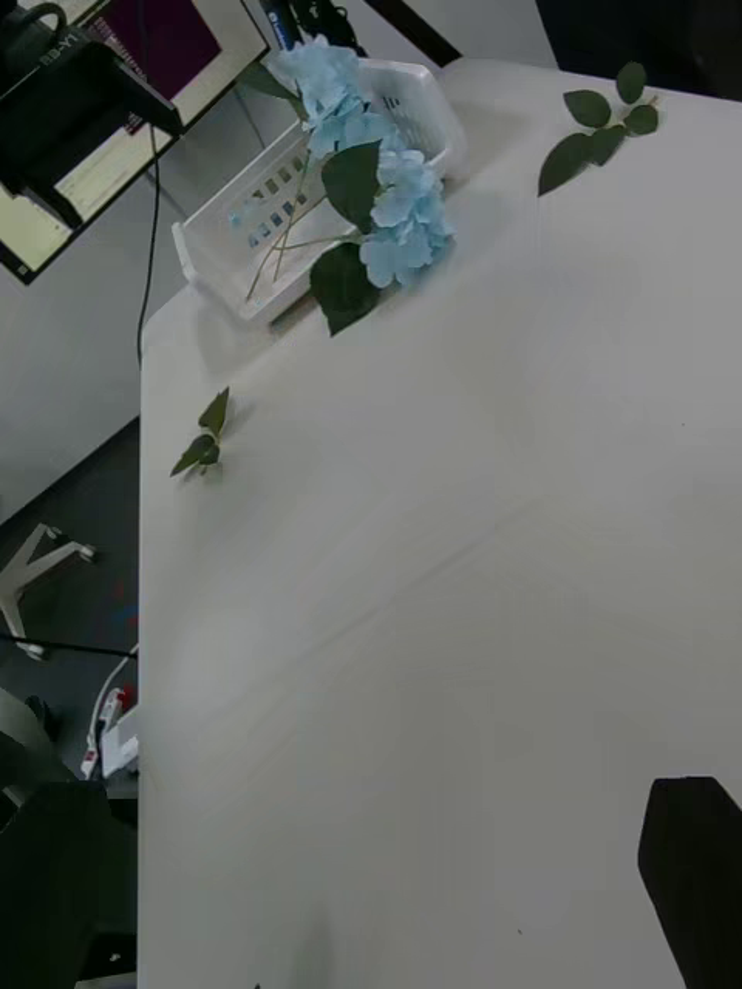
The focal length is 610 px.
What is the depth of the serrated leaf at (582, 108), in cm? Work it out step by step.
Real size ≈ 4.1 cm
Endpoints: (568, 108), (609, 108)
Size in the image = 609 - 568 = 41 px
Distance from the camera = focal length * real size / size in the image = 610 * 4.1 / 41 = 61.0 cm
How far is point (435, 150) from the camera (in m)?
0.758
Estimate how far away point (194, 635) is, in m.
0.533
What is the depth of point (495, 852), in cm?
30.4
